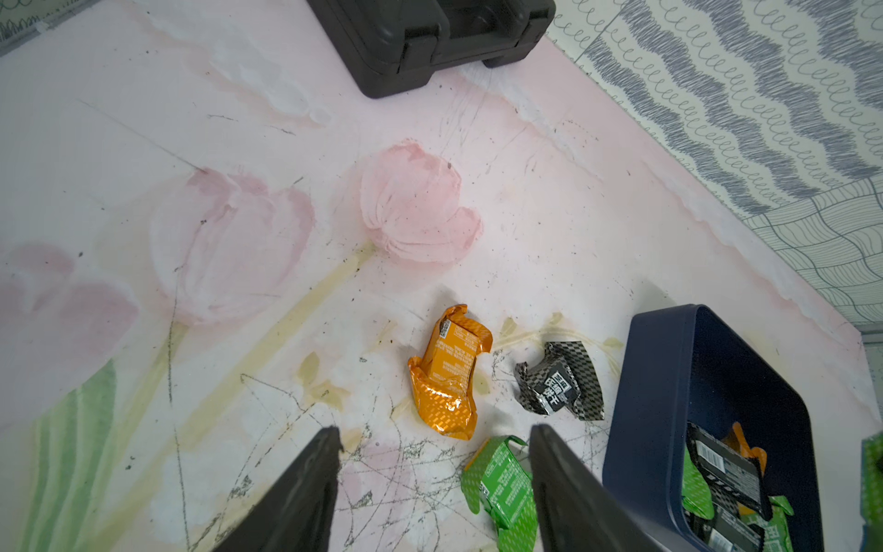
For the TCP to reach the black packet at 728,470, what translation is needed in the TCP frame?
right by 10.6 inches, down by 7.7 inches, forward by 4.4 inches
How far past the fingertips, in the pointing direction, is the orange wrapper at 461,338?
about 4.6 inches
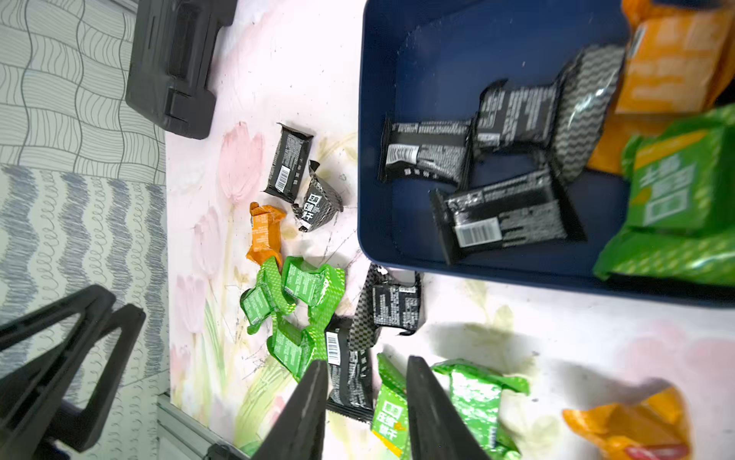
For the TCP to reach the black packet at 294,144, what translation is needed in the TCP frame?
left by 3.1 inches, up by 1.4 inches, forward by 9.0 inches
How far past the fingertips, in the pointing direction, is the orange packet at 266,214?
about 8.5 inches
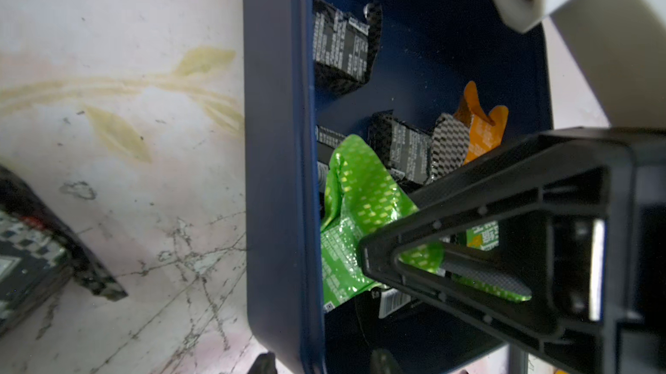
For the TCP to reach the black packet at 347,39, what translation is needed in the TCP frame?
right by 0.5 inches, up by 3.6 inches, forward by 4.2 inches
How far past the fingertips, in the pointing direction, is the green packet at 367,202?
about 2.1 inches
